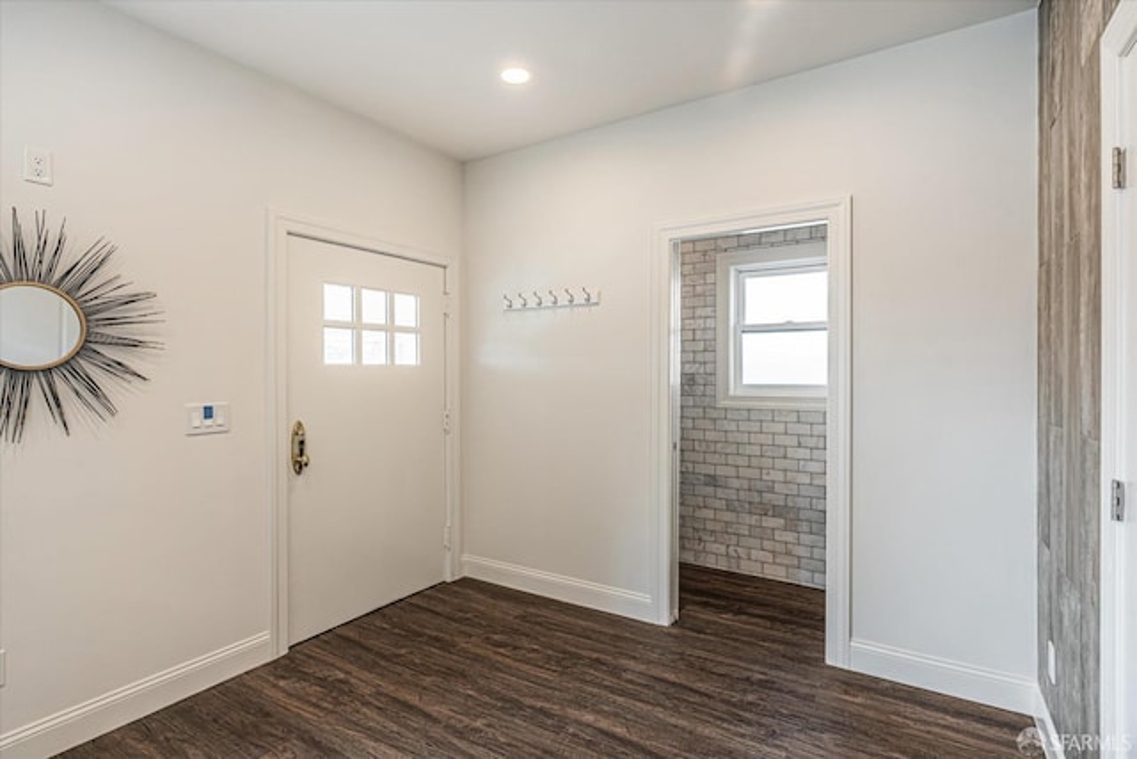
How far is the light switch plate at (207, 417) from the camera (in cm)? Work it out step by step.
Edges: (185, 418), (229, 418)
Physical span ≈ 19.5 cm
Apparent span = 229 − 185 = 44 px
Focal length ≈ 610 px
Depth = focal length × physical span ÷ apparent span = 610 × 19.5 ÷ 44 = 270.3 cm
